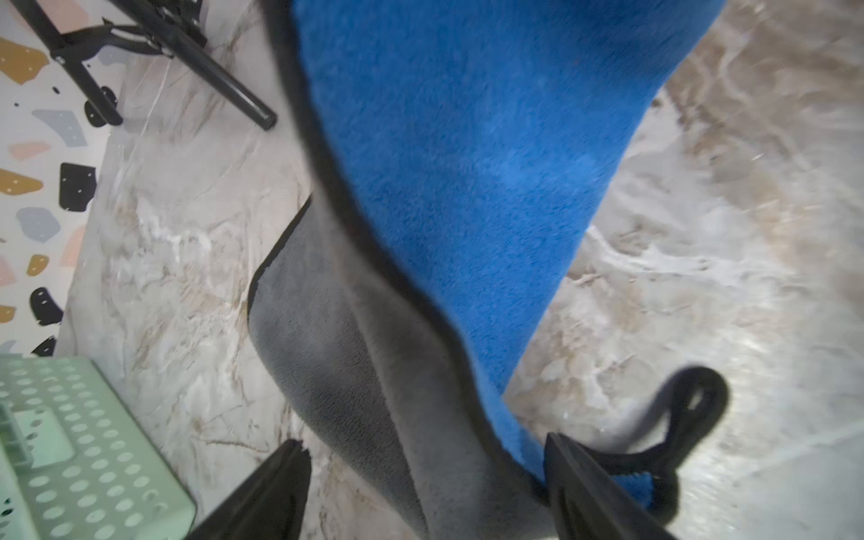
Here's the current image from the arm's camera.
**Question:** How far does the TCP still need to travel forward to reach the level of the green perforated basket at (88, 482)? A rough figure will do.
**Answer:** Roughly 67 millimetres.

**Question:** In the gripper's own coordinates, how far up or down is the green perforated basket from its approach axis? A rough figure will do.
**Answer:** Down 128 millimetres.

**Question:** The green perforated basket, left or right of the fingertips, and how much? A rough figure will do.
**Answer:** Left 240 millimetres.

